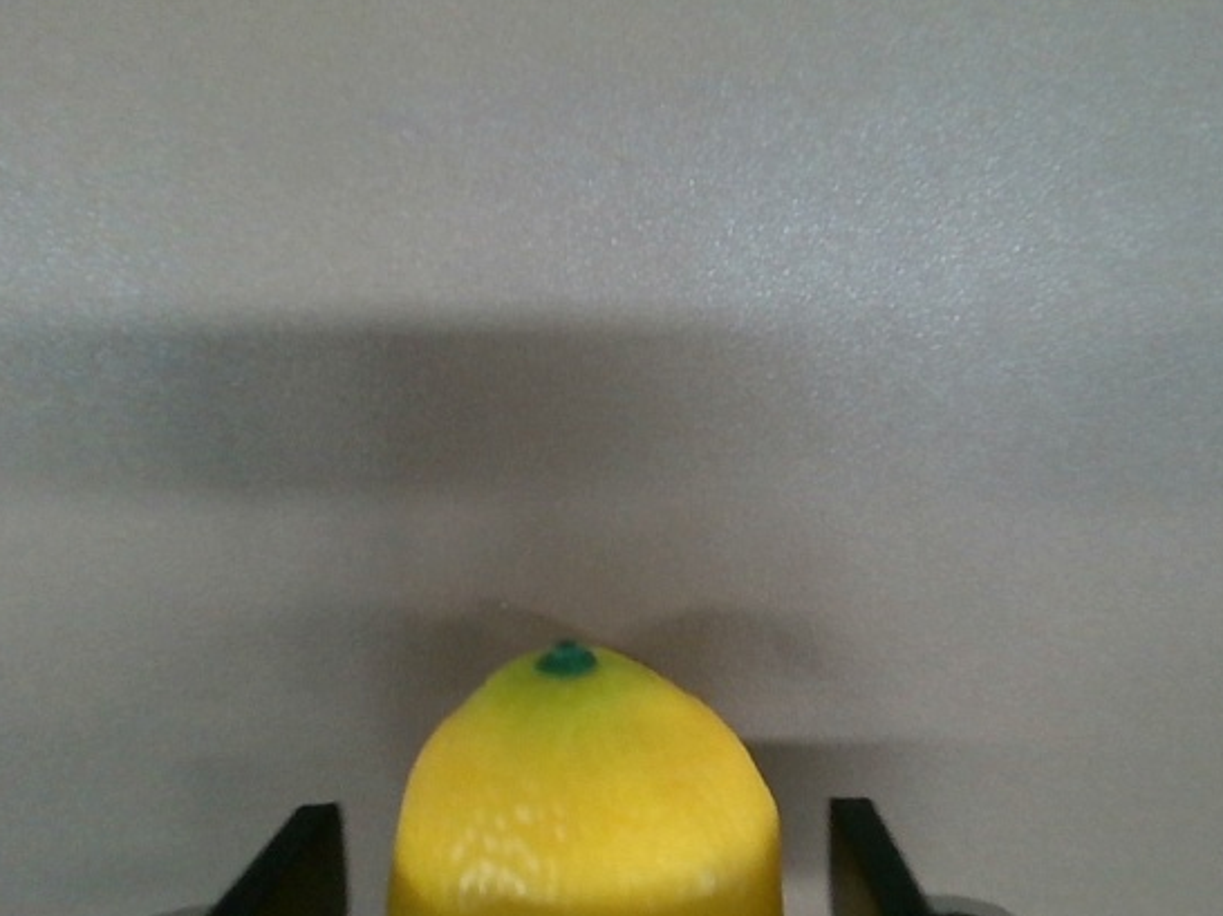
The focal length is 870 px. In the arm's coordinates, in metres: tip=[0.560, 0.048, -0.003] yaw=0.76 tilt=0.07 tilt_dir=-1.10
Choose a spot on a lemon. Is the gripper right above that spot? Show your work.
Lemon: pixel (585, 861)
Spot straight below the gripper: (586, 820)
Error right in the image ≈ 0.004 m
Error up in the image ≈ 0.021 m, ignoring height (the point only appears below the landing spot because of the viewpoint)
Image right, in the arm's axes = (cos(yaw), sin(yaw)) = (cos(0.76), sin(0.76)) = (0.725, 0.689)
Image up, in the arm's axes = (-sin(yaw), cos(yaw)) = (-0.689, 0.725)
Move = error right × image right + error up × image up = 0.004 × (0.725, 0.689) + 0.021 × (-0.689, 0.725) = (-0.012, 0.018) m
Target = tip + move = (0.560, 0.048) + (-0.012, 0.018) = (0.548, 0.066) m
Distance to move = √((-0.012)² + 0.018²) = 0.022 m
Lined up (within 0.02 m)? 0.022 ≥ 0.02, so no
